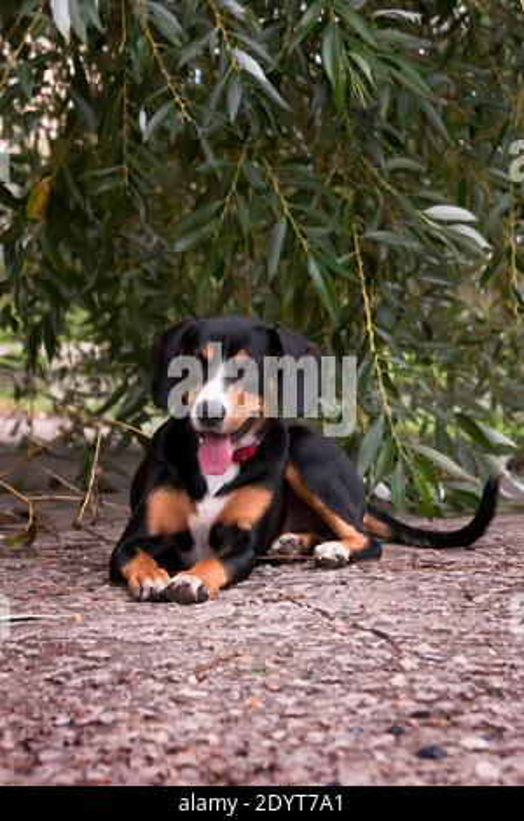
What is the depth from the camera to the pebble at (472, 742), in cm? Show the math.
Edge pixels: (460, 743), (488, 743)
Actual span parallel to the image plane ≈ 5.4 cm
Span in pixels = 488 - 460 = 28 px
Focal length ≈ 1540 px
Distance from the camera = focal length × actual span / span in pixels = 1540 × 5.4 / 28 = 297.0 cm
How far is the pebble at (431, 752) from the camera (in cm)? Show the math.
Edge pixels: (416, 752), (446, 752)
Actual span parallel to the image plane ≈ 5.5 cm
Span in pixels = 446 - 416 = 30 px
Distance from the camera = focal length × actual span / span in pixels = 1540 × 5.5 / 30 = 282.3 cm
